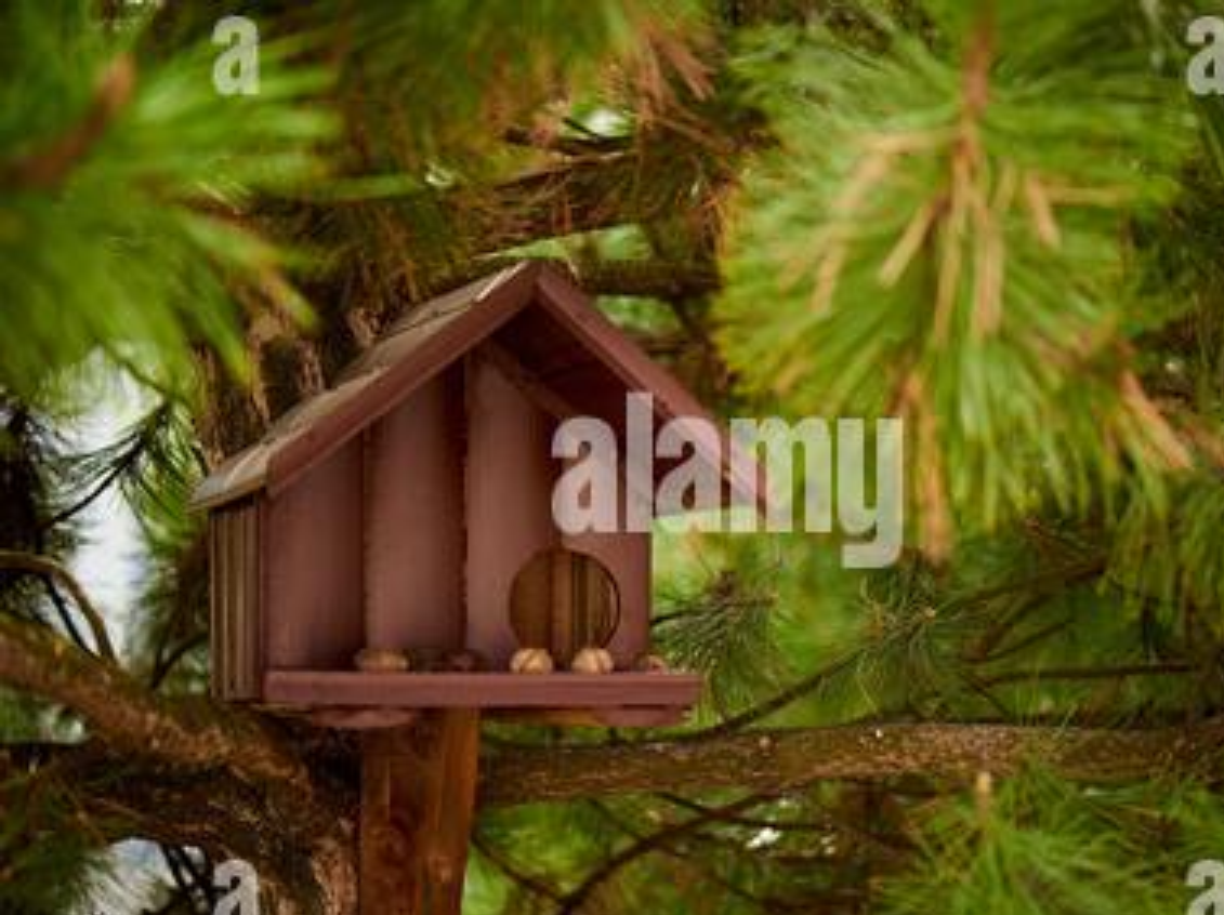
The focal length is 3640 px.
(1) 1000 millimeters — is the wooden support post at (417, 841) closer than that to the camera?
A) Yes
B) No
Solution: B)
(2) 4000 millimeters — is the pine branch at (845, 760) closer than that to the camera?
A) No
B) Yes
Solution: B)
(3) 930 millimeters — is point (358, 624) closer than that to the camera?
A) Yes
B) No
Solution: B)
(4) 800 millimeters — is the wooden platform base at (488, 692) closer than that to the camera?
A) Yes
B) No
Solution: B)
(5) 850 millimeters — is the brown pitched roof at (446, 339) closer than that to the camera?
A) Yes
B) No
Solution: B)
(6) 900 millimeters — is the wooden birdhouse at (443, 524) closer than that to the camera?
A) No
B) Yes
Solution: A)
